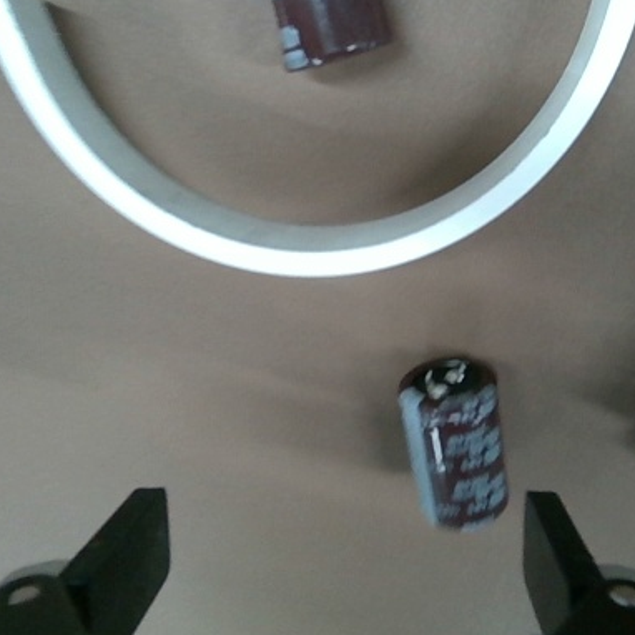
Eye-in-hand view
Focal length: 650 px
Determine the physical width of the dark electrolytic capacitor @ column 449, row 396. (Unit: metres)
Around 0.028 m across.

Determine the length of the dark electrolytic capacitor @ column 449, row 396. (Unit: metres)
Somewhere around 0.052 m.

